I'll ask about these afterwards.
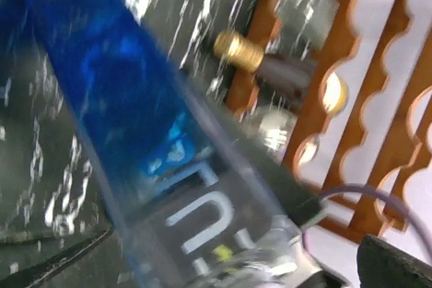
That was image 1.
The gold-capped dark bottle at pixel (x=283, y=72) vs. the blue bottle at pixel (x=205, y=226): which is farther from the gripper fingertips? gold-capped dark bottle
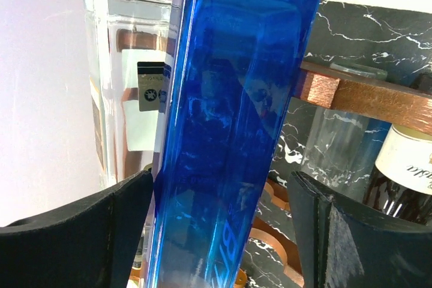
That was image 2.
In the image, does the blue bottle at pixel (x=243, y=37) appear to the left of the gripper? No
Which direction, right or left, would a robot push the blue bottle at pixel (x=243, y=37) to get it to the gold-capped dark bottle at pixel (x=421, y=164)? right
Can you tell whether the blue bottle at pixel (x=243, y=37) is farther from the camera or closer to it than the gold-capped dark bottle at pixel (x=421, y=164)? closer
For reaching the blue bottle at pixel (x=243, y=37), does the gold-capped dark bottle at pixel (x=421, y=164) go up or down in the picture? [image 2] up
